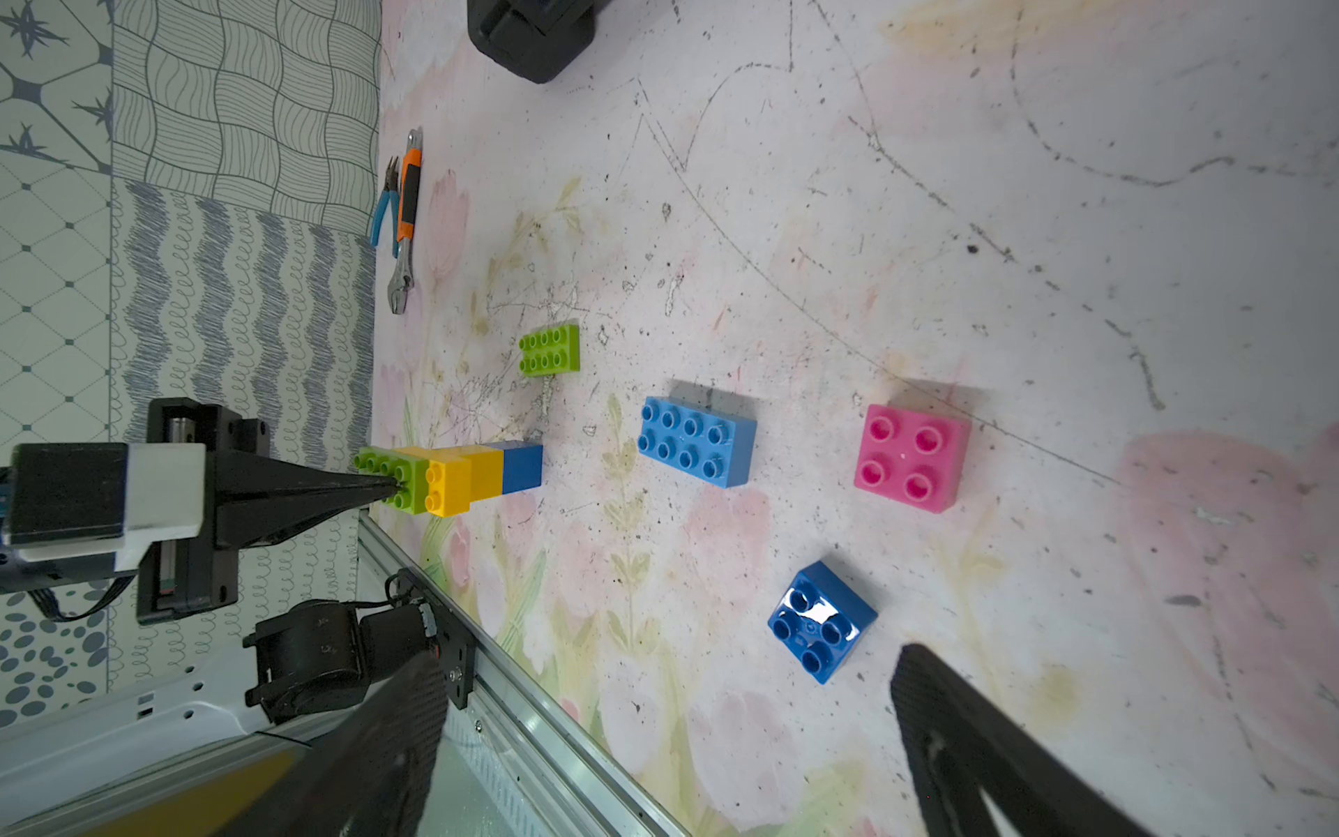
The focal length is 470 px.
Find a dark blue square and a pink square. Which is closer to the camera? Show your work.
Dark blue square: at (822, 622), depth ≈ 19.7 cm
Pink square: at (909, 457), depth ≈ 17.3 cm
Comparison: 17.3 < 19.7
Closer to the camera: pink square
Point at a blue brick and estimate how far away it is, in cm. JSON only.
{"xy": [522, 466], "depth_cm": 35.9}
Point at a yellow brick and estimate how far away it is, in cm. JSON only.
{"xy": [457, 478], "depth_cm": 30.5}
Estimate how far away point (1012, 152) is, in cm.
16.7
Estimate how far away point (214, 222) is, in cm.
58.4
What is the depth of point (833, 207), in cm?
21.2
